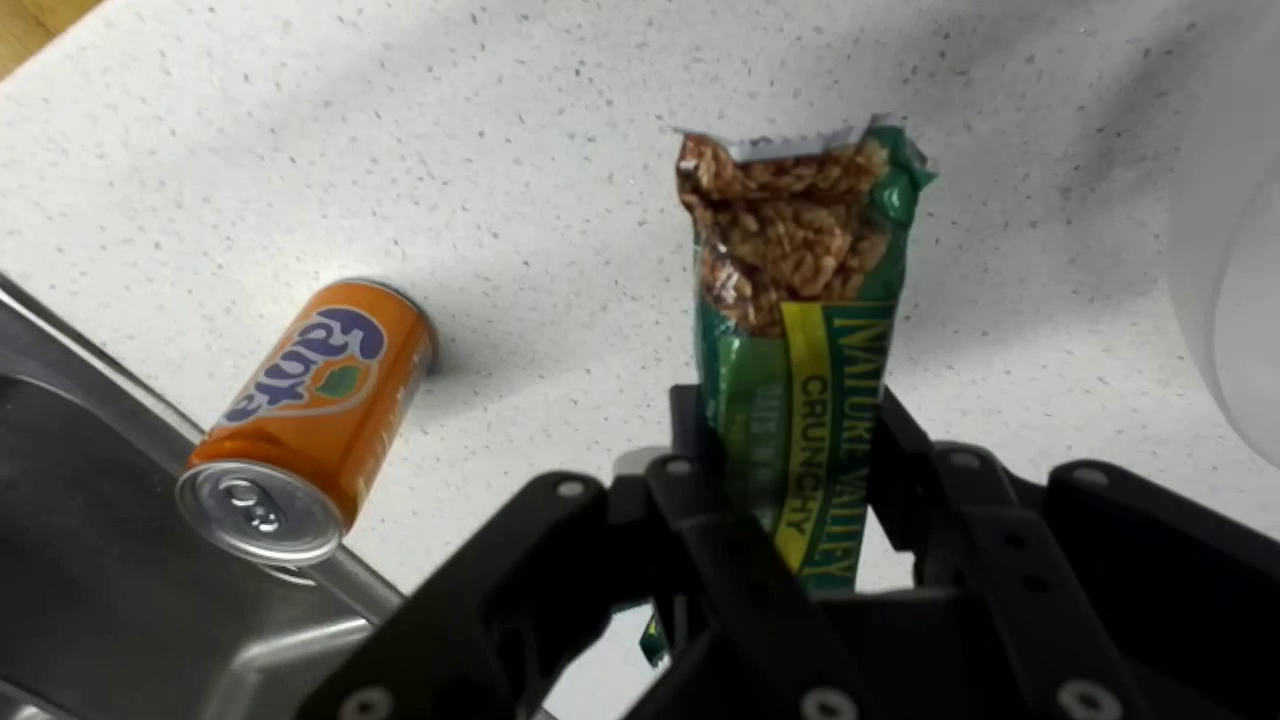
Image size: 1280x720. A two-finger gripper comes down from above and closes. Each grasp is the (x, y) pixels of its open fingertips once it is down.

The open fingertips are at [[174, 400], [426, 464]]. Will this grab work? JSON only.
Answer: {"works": true}

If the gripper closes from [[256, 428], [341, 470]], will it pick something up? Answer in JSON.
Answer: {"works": false, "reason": "too_narrow"}

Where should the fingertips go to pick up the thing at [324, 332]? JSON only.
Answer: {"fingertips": [[191, 400], [398, 494]]}

